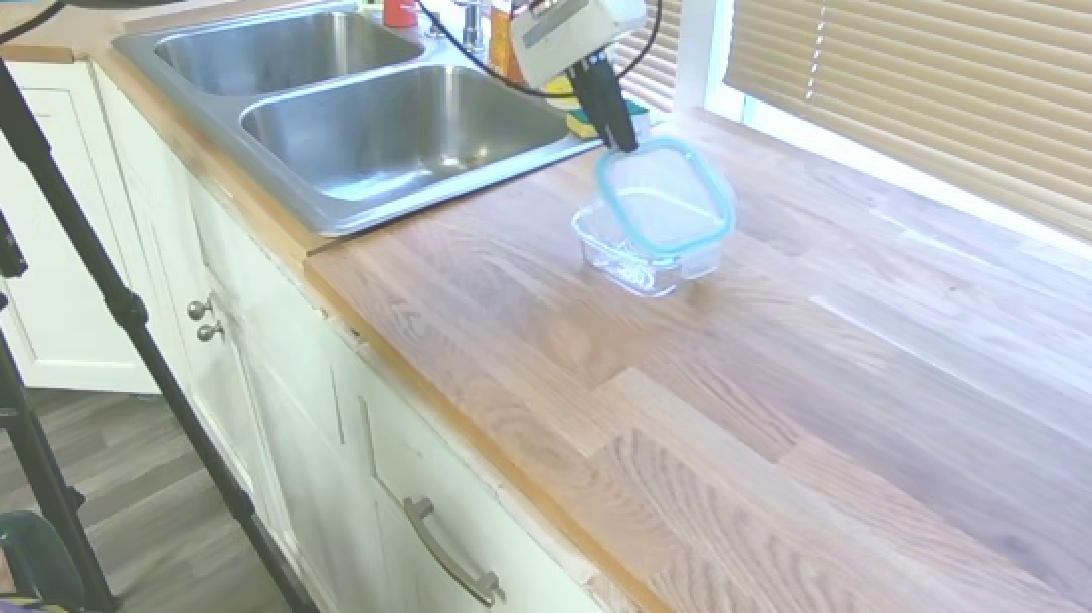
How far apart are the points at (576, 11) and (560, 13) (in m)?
0.03
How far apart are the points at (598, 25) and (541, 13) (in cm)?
9.1
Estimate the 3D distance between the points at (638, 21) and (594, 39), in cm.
4.9
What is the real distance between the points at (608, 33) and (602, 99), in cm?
7.9
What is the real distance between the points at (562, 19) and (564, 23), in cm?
0.7
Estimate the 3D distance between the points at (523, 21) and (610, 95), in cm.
13.0
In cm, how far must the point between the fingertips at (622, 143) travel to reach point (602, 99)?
5.1
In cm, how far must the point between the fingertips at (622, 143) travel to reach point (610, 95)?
5.2
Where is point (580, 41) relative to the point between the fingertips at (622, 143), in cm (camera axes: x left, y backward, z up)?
4.4, 4.0, 9.5
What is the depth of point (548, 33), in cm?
80.3
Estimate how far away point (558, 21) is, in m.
0.79
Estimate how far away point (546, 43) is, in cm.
81.3
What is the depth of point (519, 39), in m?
0.85
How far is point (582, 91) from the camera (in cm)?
80.5
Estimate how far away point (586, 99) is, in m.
0.81
